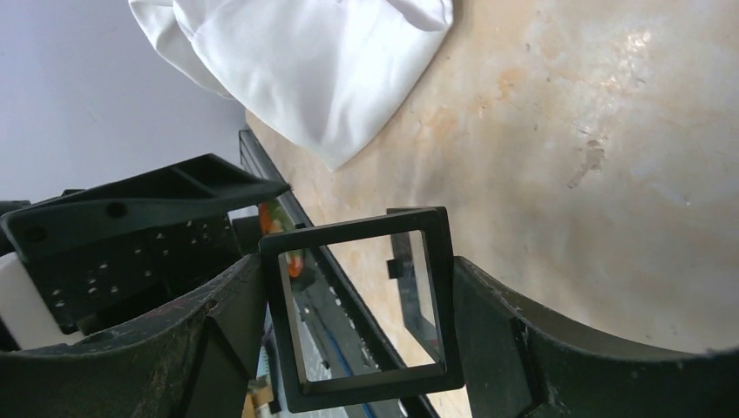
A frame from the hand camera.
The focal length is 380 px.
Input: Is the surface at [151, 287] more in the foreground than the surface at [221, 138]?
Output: Yes.
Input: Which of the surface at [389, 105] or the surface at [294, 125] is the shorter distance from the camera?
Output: The surface at [389, 105].
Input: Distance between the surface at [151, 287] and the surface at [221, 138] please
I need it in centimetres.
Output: 59.1 cm.
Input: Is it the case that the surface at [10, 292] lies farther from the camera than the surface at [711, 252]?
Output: Yes.
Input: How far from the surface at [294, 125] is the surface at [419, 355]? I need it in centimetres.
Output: 18.4 cm.
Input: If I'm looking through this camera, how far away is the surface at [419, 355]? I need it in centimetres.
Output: 25.7 cm.
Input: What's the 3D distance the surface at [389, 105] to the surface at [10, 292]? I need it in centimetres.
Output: 21.0 cm.
